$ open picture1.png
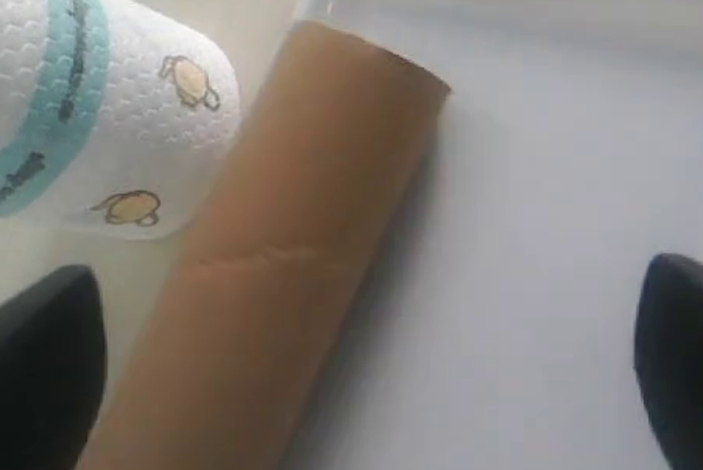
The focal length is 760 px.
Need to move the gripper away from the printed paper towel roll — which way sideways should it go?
right
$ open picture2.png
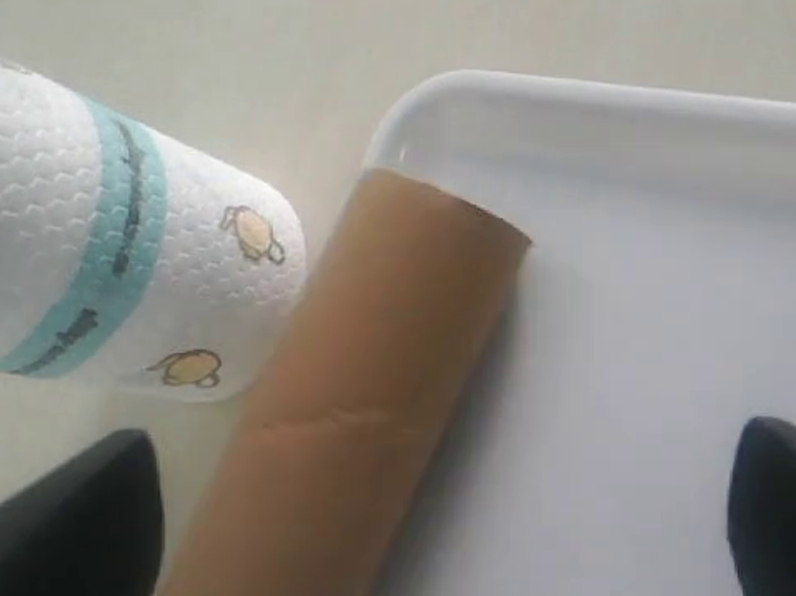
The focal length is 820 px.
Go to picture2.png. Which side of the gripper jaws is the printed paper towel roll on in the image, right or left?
left
